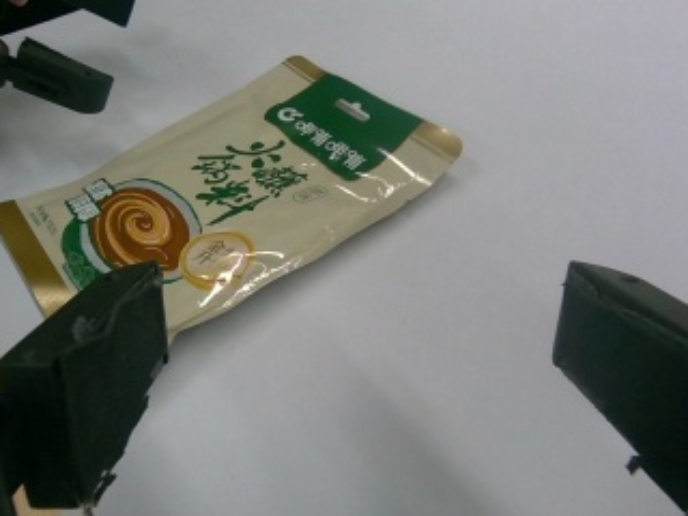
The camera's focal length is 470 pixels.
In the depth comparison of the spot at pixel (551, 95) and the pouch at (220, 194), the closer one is the pouch at (220, 194).
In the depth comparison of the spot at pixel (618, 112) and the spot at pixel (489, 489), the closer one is the spot at pixel (489, 489).
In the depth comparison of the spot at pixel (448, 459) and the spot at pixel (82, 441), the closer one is the spot at pixel (82, 441).
